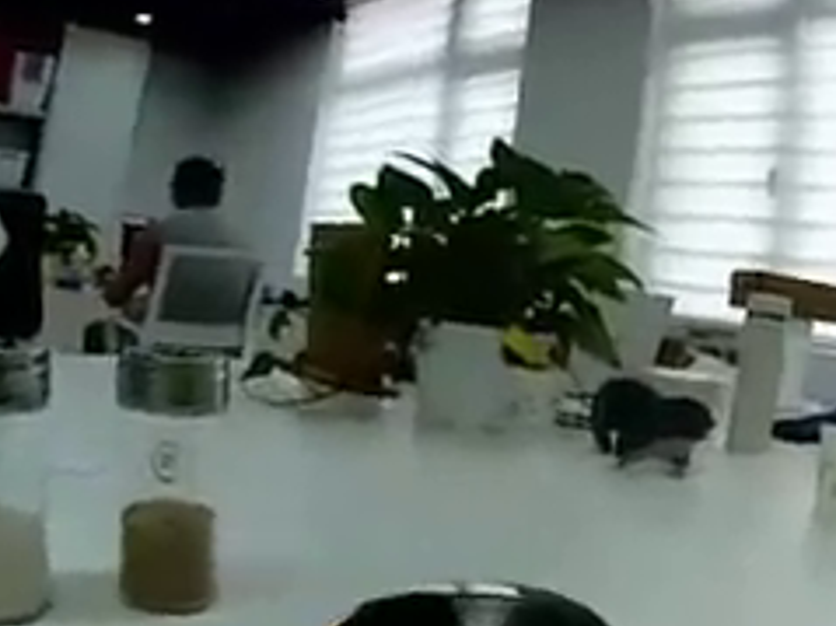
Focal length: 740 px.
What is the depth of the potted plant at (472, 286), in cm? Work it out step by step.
Actual span ≈ 31.9 cm
Edge pixels: (375, 306), (618, 256)
Span in pixels = √((618 − 375)² + (306 − 256)²) = 248 px
Depth = focal length × actual span ÷ span in pixels = 740 × 31.9 ÷ 248 = 95.2 cm
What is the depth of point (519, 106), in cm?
307.3
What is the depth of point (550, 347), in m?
0.92
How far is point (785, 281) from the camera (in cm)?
163.0
